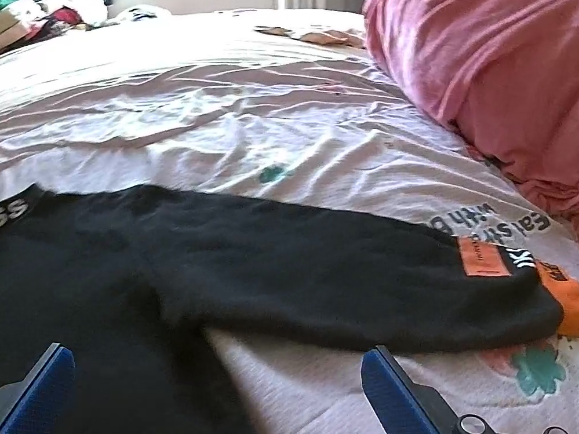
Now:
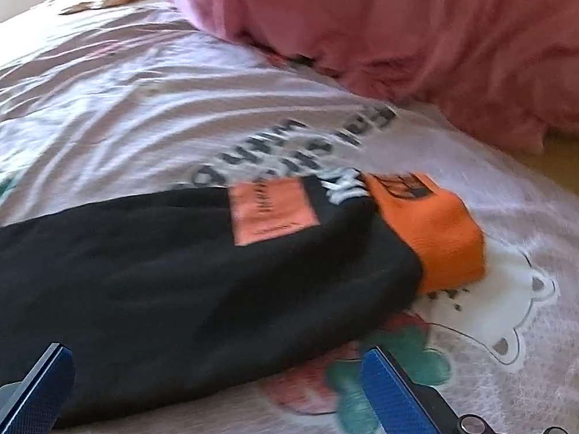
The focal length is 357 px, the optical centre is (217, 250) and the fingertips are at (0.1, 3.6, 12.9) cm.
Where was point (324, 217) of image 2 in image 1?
[512, 273]
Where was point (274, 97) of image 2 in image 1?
[477, 183]
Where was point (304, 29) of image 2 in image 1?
[505, 139]
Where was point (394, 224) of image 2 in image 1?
[549, 289]
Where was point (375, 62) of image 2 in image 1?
[544, 181]
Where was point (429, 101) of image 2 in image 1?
[569, 220]
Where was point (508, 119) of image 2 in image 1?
out of view
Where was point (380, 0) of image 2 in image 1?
[561, 138]
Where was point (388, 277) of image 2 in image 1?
[543, 316]
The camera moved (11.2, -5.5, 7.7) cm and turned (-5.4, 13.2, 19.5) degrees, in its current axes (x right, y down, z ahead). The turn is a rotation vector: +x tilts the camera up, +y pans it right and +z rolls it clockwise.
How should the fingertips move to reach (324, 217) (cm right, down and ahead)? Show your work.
In image 1: (512, 273)
Lens distortion: too large to triangulate
Depth ≈ 16.9 cm
Right of the camera = (x - centre x) * depth / focal length = (324 - 217) * 16.9 / 357 = 5.1 cm
Down from the camera = (y - centre y) * depth / focal length = (217 - 250) * 16.9 / 357 = -1.6 cm
Offset = (right, down, depth) - fingertips = (5.1, -1.6, 16.9) - (0.1, 3.6, 12.9) = (5.0, -5.2, 4.0) cm
Between the fingers? no
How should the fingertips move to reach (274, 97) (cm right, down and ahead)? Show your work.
In image 1: (477, 183)
Lens distortion: too large to triangulate
Depth ≈ 25.3 cm
Right of the camera ≈ 4.3 cm
Down from the camera ≈ -11.7 cm
Offset = (right, down, depth) - fingertips = (4.3, -11.7, 25.3) - (0.1, 3.6, 12.9) = (4.2, -15.3, 12.4) cm
Between the fingers? no
